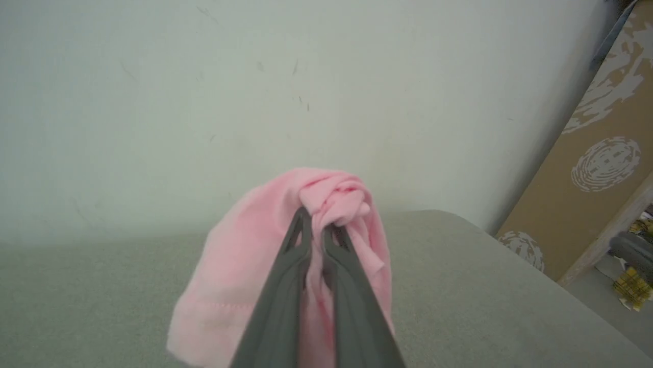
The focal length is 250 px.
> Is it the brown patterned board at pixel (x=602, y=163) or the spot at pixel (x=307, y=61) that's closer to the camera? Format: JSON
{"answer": "spot at pixel (x=307, y=61)"}
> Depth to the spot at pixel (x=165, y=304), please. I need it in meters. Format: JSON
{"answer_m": 0.274}
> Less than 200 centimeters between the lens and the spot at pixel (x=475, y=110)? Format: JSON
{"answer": true}
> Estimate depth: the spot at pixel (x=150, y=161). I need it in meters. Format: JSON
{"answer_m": 0.458}
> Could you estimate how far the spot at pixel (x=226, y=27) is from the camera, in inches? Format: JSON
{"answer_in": 15.7}
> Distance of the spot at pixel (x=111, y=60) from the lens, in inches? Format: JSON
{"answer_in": 14.5}
